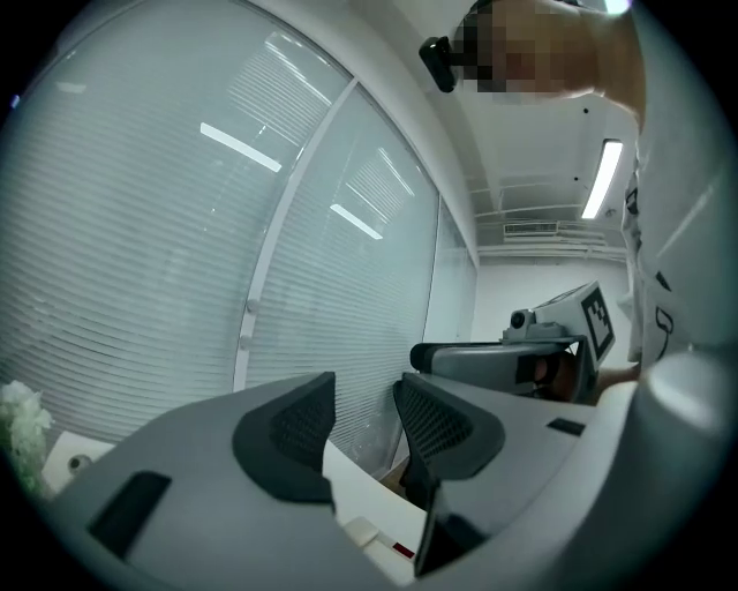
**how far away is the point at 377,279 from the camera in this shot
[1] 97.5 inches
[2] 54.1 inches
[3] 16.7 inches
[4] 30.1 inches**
[4]

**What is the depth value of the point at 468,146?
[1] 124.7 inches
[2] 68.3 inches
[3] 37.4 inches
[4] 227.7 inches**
[2]

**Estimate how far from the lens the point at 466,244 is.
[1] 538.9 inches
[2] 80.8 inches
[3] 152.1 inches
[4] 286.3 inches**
[2]

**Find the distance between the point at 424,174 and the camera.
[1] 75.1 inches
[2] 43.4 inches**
[2]

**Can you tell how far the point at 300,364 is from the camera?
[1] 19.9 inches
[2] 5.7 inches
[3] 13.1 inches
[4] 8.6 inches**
[1]

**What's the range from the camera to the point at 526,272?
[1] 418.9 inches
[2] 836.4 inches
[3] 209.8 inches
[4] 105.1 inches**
[4]

